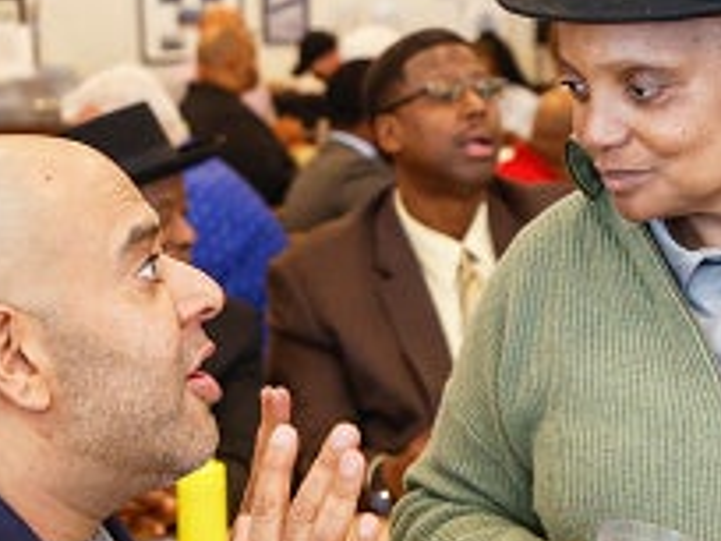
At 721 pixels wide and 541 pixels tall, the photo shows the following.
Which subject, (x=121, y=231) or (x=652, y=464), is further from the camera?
(x=652, y=464)

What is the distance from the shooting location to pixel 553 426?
102 inches

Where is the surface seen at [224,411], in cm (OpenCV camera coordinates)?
(-27, 28, 520)

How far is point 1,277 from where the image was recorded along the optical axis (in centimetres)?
200

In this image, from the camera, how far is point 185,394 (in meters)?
2.09

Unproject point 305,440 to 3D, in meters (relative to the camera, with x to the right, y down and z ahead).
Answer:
(-0.10, 0.31, 4.80)

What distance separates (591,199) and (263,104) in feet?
30.1

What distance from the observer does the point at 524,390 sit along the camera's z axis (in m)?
2.64

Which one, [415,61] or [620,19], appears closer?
[620,19]

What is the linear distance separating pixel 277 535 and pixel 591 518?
0.59 meters

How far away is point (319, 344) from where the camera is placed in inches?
194

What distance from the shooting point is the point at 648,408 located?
8.21ft

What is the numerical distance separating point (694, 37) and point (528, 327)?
34 cm

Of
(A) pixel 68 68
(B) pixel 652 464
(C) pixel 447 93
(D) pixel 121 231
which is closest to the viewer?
(D) pixel 121 231

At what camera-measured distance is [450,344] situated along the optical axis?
4958 millimetres

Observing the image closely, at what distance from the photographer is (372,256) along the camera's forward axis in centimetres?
497

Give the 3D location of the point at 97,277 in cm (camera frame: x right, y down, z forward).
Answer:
(-20, 1, 204)

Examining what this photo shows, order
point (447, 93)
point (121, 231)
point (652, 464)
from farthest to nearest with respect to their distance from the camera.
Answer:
point (447, 93) > point (652, 464) > point (121, 231)

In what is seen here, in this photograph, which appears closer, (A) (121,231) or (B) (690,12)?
(A) (121,231)

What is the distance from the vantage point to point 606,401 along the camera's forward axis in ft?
8.31

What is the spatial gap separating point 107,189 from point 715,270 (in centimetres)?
76

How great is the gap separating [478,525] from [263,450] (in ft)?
2.09

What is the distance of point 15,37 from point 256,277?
6.99 meters
